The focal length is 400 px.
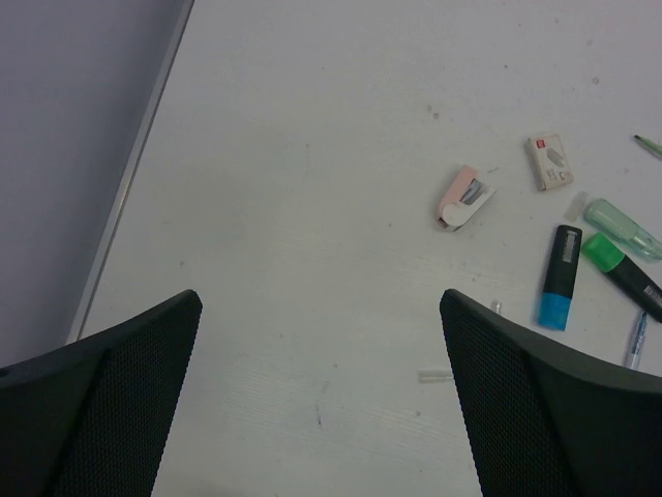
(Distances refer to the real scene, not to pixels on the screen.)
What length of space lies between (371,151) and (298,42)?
0.157 metres

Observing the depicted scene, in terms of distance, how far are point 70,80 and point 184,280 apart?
0.222 metres

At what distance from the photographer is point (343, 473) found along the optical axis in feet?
1.275

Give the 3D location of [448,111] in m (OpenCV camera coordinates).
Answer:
(0.122, -0.154, 0.441)

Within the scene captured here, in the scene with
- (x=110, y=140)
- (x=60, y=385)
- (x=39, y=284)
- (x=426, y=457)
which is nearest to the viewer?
(x=60, y=385)

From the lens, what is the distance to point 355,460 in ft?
1.281

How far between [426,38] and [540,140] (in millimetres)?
172

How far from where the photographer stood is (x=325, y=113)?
446 millimetres

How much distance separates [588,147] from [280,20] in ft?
1.222

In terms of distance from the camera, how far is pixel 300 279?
0.419m

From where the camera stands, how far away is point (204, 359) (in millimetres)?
411

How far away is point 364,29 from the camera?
460 mm

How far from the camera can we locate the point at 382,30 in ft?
1.506

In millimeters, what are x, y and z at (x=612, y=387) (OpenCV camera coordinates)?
(44, 22, 63)

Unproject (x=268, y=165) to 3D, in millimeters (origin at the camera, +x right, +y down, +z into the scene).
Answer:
(-75, -94, 440)

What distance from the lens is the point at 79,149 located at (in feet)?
1.372

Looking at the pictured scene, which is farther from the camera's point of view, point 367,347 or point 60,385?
point 367,347

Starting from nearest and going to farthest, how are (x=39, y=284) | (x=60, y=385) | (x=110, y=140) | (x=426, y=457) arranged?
(x=60, y=385), (x=426, y=457), (x=39, y=284), (x=110, y=140)

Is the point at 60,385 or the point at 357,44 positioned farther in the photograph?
the point at 357,44

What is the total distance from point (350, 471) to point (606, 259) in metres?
0.327

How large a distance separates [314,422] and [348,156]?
27.7 centimetres

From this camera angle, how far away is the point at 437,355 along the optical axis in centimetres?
40.2

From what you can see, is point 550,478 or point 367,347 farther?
point 367,347
